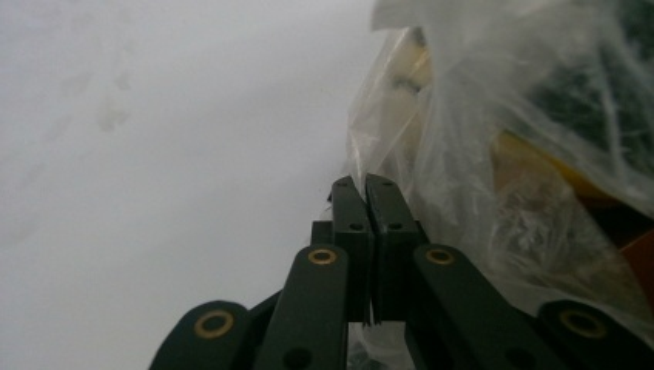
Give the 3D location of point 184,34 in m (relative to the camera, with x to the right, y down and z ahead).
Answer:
(-0.074, -0.078, 0.171)

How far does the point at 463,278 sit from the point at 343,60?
0.13 m

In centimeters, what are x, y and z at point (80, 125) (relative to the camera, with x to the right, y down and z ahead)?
(-10.7, -2.6, 14.4)

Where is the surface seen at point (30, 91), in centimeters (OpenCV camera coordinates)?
(-13.6, -4.3, 15.1)

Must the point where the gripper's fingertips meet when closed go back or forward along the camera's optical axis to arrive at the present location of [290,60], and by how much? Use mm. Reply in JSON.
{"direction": "forward", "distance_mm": 51}

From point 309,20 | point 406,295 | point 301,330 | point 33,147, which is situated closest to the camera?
point 301,330

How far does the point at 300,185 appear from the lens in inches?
5.28

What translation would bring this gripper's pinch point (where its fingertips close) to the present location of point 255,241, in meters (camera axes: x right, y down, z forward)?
(-0.036, 0.013, 0.010)

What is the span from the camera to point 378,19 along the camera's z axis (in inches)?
6.88

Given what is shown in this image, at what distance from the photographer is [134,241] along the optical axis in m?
0.12

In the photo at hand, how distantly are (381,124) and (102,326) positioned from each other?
11.7 centimetres

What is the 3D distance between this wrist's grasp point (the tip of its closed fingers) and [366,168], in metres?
0.01

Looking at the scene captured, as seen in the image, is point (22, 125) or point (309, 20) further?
point (309, 20)

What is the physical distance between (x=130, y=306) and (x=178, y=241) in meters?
0.03

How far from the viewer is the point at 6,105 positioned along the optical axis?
0.15 meters

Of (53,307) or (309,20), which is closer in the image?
(53,307)

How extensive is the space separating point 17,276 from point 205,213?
66 mm

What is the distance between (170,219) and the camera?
126 mm

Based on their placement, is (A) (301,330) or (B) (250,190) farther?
(B) (250,190)

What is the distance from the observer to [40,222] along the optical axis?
124 mm

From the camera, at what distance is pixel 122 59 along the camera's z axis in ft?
0.53

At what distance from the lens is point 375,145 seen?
12.2 cm

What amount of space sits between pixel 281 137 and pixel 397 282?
88 mm

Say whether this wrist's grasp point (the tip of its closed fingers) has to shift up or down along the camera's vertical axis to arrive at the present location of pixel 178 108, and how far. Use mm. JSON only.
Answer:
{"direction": "up", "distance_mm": 42}

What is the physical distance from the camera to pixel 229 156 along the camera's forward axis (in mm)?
139

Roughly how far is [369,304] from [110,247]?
0.10 metres

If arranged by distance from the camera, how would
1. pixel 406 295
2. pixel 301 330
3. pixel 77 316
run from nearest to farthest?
pixel 301 330, pixel 406 295, pixel 77 316
